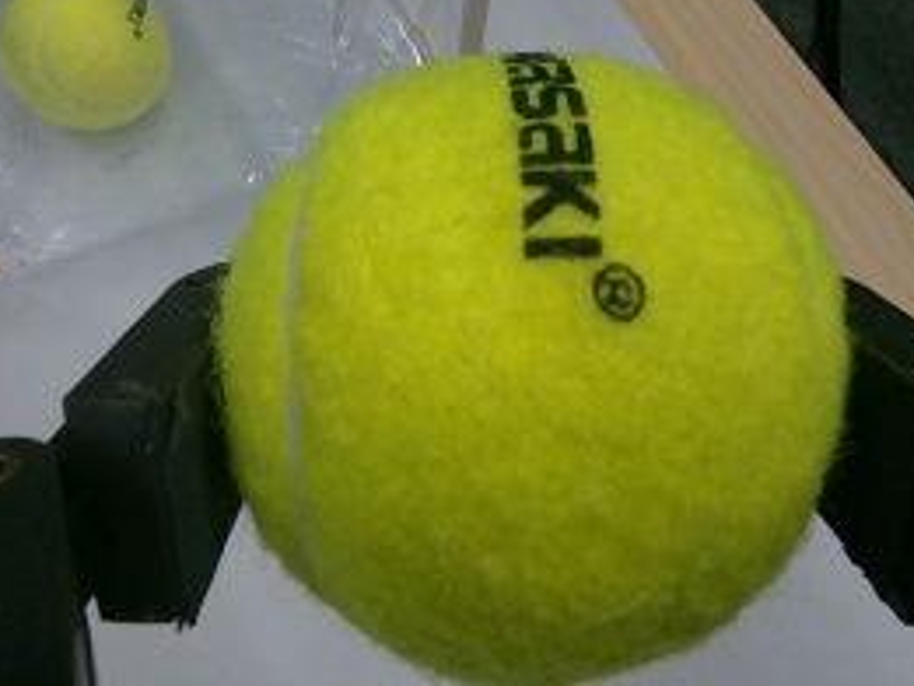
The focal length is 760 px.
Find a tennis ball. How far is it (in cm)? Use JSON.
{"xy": [534, 344], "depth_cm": 6.1}
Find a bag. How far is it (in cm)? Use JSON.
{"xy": [19, 187], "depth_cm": 32.8}
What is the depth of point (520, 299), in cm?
6.2
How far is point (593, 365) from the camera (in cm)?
6.1
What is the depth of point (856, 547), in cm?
8.1
